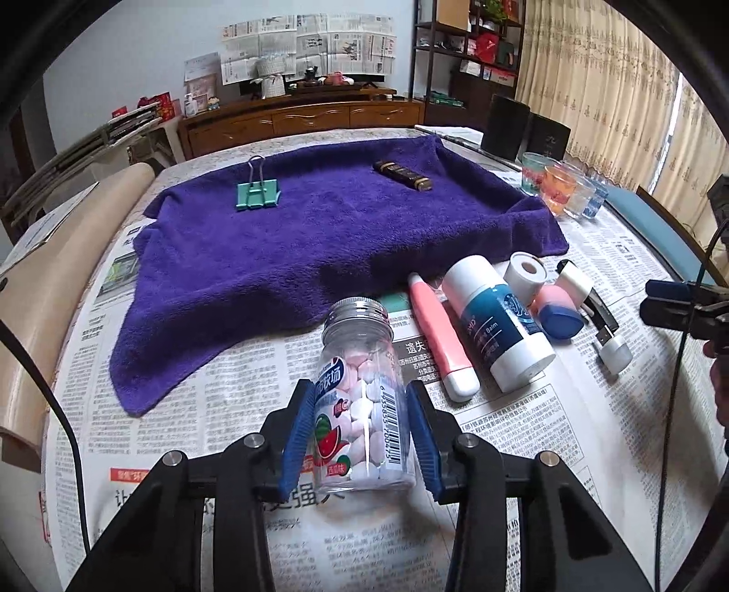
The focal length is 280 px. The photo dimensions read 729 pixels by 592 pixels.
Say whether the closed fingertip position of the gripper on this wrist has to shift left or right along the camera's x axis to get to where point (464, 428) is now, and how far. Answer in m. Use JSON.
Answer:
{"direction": "right", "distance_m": 0.051}

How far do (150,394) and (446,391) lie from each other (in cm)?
16.8

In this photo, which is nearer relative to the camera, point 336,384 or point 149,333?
point 336,384

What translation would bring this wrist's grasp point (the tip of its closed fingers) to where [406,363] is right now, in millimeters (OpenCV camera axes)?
(25, -10, 18)

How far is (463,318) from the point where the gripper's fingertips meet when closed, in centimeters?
7.0

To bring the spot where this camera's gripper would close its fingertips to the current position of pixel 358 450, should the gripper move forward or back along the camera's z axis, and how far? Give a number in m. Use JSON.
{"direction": "back", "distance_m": 0.051}

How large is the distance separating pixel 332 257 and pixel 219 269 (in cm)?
9.8

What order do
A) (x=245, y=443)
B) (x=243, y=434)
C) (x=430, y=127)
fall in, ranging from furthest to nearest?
(x=430, y=127)
(x=243, y=434)
(x=245, y=443)

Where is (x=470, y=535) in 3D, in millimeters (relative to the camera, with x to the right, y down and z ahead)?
(23, 46, 42)

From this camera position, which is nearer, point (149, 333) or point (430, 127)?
point (149, 333)

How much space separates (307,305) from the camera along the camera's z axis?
0.491ft

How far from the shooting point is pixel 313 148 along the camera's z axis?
278 mm

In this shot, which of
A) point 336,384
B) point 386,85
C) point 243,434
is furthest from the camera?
point 386,85

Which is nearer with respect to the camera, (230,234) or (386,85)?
(230,234)

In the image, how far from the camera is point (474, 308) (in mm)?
140

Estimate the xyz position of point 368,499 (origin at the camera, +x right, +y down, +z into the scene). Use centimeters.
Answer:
(0.4, 8.0, 10.4)

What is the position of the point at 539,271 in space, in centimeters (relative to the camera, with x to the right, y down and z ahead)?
(11.9, -3.0, 15.8)

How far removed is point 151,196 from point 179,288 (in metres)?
0.31

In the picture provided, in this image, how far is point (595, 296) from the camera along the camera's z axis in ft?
0.56

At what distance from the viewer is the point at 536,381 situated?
0.456 feet

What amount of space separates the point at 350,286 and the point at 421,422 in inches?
3.66

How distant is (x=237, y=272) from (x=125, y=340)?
3.66 inches

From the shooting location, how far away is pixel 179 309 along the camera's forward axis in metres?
0.13

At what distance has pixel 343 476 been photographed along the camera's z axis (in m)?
0.08

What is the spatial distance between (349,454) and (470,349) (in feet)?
0.34

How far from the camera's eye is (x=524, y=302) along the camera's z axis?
16.2 cm

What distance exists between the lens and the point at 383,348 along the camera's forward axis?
0.348ft
